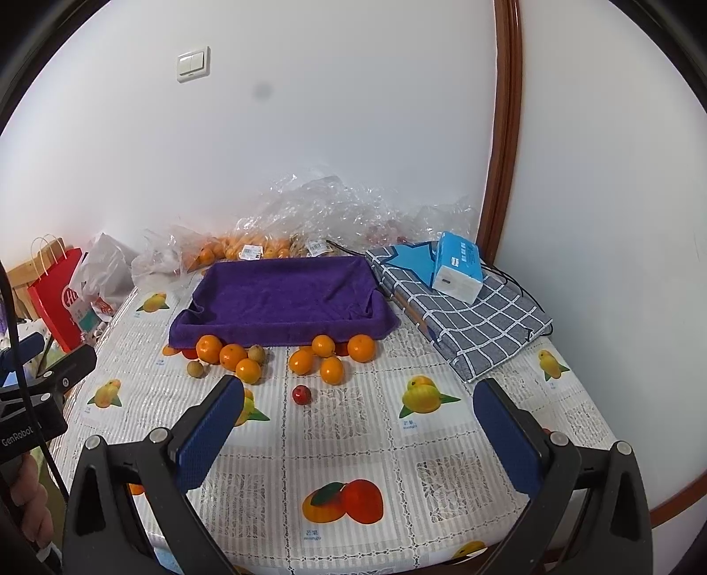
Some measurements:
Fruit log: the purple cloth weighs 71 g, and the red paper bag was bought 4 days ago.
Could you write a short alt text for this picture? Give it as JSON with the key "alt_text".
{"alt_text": "Robot gripper facing a table with loose fruit, a purple cloth and plastic bags against a white wall"}
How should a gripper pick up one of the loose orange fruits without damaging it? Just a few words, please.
Gently, with a light grip
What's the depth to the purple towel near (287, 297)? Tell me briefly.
The distance from the camera to the purple towel near (287, 297) is 49.6 cm.
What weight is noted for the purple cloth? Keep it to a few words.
71 g
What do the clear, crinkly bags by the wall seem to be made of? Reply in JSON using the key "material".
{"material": "plastic"}
